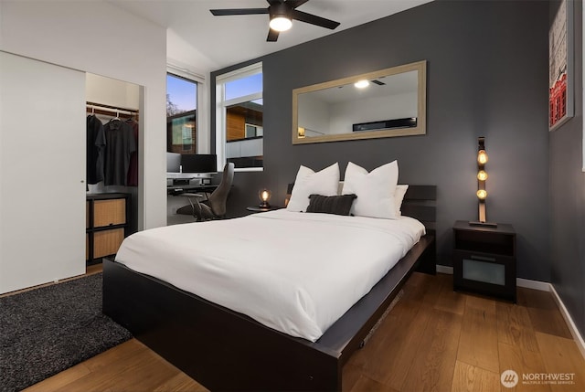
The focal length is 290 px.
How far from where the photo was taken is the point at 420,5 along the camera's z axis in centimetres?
300

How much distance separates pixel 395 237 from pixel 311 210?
3.45 ft

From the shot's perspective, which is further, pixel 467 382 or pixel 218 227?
pixel 218 227

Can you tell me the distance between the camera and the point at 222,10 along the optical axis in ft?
8.50

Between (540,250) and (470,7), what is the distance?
7.66 feet

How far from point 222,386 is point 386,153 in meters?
2.75

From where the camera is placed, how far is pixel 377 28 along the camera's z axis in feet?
10.7

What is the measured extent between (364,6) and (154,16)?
2.34 metres

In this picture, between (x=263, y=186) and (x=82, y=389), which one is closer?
(x=82, y=389)

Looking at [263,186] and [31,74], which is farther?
[263,186]

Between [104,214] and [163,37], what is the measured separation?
7.34ft

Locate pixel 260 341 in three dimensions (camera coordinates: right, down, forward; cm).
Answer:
(-12, 55, 108)

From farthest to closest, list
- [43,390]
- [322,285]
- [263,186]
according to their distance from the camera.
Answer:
1. [263,186]
2. [43,390]
3. [322,285]

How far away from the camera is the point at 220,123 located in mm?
5059

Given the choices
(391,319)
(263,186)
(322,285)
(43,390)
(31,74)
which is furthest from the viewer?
(263,186)

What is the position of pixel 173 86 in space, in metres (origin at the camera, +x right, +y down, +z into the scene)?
(-1.96, -1.80, 4.71)

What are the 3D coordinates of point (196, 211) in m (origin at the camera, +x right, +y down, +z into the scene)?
(-1.27, 0.21, 3.80)

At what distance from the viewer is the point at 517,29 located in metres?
2.54

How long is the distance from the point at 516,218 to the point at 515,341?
131 cm

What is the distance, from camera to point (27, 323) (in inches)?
73.2

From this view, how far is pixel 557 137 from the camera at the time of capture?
7.20 ft

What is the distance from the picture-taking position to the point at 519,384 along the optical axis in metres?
1.34

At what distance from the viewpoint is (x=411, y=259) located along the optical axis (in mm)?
1961
